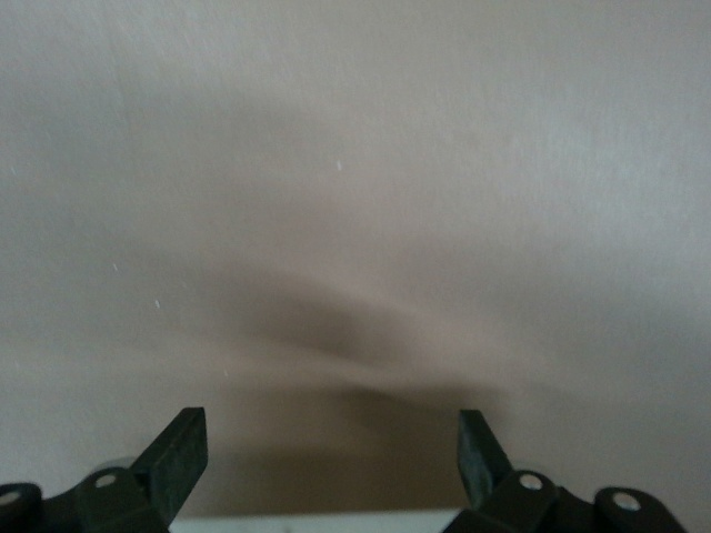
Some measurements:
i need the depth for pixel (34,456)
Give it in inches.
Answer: around 9.1 inches
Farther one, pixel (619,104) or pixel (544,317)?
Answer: pixel (544,317)
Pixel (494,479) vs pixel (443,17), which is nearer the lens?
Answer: pixel (494,479)
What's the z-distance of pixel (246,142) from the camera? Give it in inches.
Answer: around 7.2 inches
